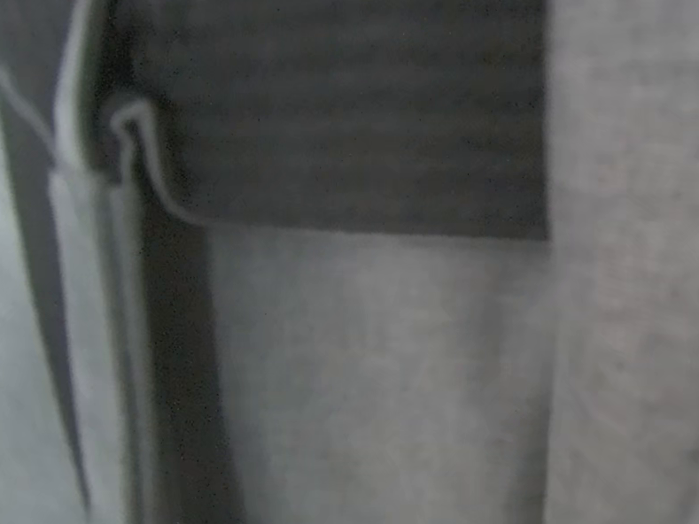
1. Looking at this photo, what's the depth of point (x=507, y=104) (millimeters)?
61mm
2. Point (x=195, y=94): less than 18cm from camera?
Yep
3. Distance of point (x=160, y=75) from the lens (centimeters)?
8.3cm
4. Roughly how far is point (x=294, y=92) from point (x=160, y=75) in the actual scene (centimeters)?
1.9cm
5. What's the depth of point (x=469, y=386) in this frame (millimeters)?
77mm
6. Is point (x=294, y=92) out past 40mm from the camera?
Yep
